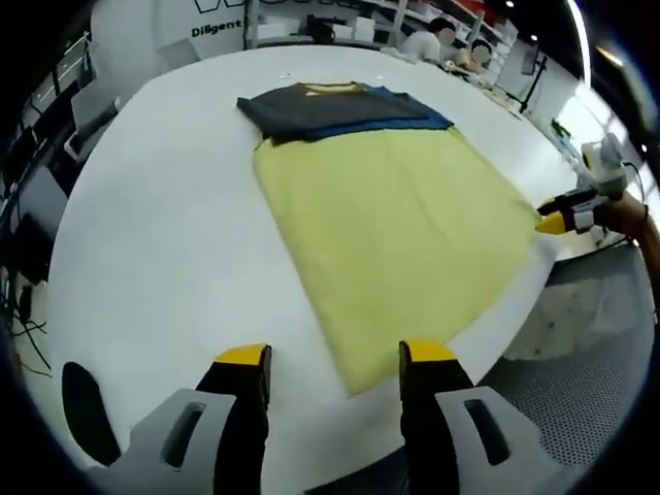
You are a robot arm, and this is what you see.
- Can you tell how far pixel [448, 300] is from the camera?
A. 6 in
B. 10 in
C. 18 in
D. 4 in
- A
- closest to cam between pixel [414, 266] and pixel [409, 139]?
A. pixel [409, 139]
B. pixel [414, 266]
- B
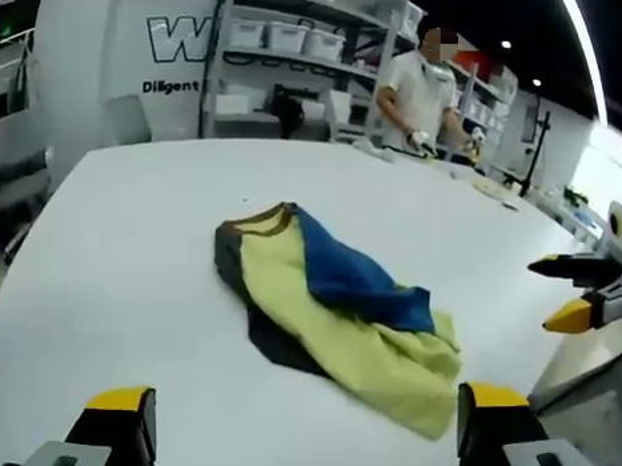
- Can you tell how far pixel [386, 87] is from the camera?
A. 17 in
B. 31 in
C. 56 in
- C
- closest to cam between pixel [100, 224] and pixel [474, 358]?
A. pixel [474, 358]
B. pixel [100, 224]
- A
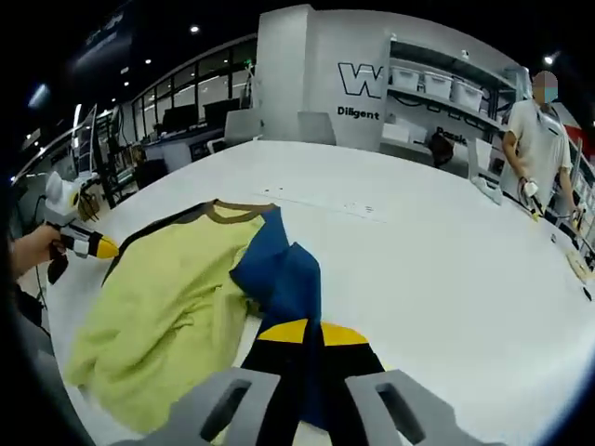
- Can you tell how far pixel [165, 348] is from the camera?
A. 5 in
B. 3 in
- A
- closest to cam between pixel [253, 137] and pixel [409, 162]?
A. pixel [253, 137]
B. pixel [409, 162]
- B
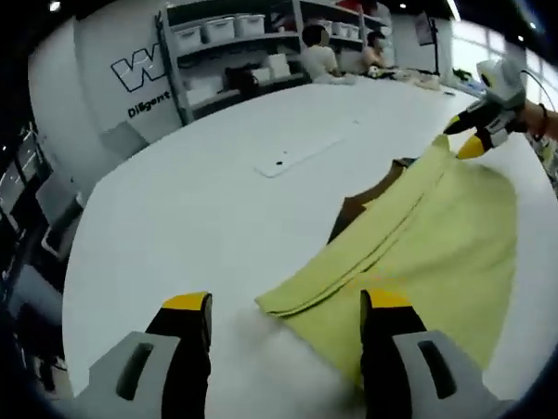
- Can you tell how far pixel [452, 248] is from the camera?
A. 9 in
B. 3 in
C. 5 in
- C
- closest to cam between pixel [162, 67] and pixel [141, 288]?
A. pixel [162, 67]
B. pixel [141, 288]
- B
